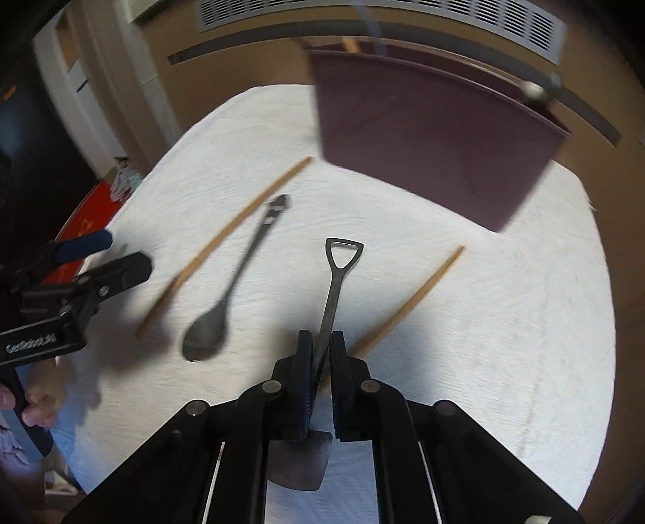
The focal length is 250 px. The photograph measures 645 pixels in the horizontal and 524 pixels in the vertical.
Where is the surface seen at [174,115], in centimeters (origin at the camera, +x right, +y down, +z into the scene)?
(-40.5, -43.8, 49.3)

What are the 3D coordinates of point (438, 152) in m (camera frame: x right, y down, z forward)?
(0.080, -0.082, 0.140)

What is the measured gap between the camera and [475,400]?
0.351 ft

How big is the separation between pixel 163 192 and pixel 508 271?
0.32 meters

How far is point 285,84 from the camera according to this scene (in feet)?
1.09

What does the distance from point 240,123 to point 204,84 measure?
302 millimetres

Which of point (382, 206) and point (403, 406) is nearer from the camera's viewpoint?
point (403, 406)

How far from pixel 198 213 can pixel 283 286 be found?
0.11 meters

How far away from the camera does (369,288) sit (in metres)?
0.15

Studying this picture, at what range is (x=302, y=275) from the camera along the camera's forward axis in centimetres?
15.4

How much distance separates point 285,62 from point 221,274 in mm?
388

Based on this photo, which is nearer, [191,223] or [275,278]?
[275,278]

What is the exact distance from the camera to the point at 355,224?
0.561 feet

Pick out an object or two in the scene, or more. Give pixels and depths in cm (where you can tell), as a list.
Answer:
- spoon [226,298]: 15.0 cm
- holder [423,137]: 13.7 cm
- flat blade [300,464]

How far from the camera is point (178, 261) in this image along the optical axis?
16.8 cm

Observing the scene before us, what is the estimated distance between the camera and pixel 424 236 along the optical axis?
0.532ft

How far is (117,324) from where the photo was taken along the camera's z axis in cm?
14.5
